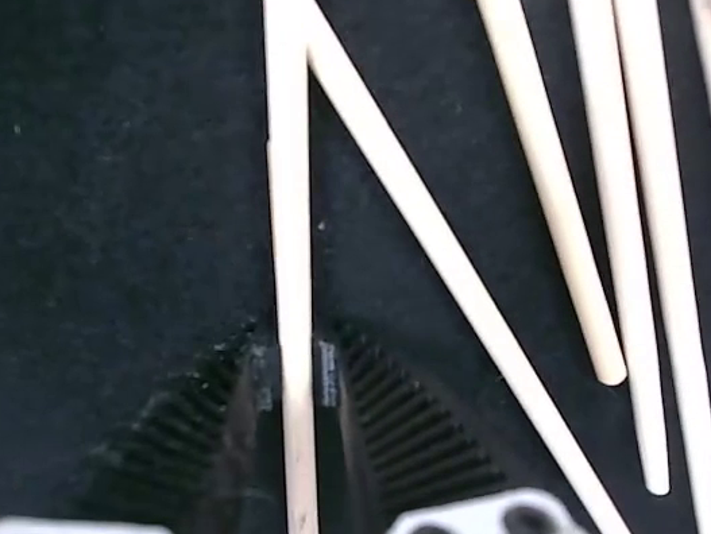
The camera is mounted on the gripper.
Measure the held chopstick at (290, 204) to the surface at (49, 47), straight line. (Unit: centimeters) Going straight from the held chopstick at (290, 204) to the surface at (49, 47) covers 4.5cm.
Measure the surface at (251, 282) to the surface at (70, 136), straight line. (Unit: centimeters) Going straight from the surface at (251, 282) to the surface at (70, 136) covers 3.9cm.
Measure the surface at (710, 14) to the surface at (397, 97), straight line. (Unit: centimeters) Going straight from the surface at (710, 14) to the surface at (397, 97) covers 5.1cm.
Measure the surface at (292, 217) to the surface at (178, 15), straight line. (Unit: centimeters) Going straight from the surface at (292, 217) to the surface at (178, 15) covers 3.7cm.
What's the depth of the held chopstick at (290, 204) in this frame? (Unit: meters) Seen from the camera, the held chopstick at (290, 204) lies at a depth of 0.105m.
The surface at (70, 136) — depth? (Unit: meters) The z-distance from the camera to the surface at (70, 136) is 0.099m.
